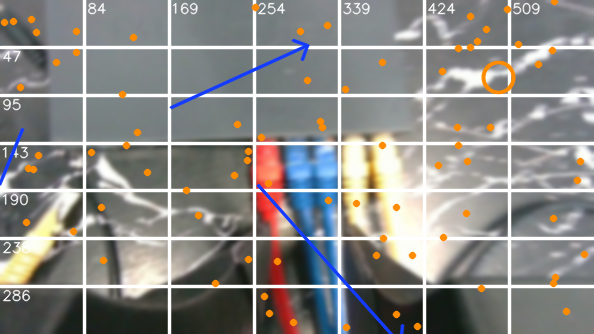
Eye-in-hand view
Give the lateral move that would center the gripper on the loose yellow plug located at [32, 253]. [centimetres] Left by 11.0 centimetres.
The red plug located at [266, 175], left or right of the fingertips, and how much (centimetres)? Left by 1.9 centimetres.
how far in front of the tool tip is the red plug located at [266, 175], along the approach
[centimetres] Around 2.5 centimetres.
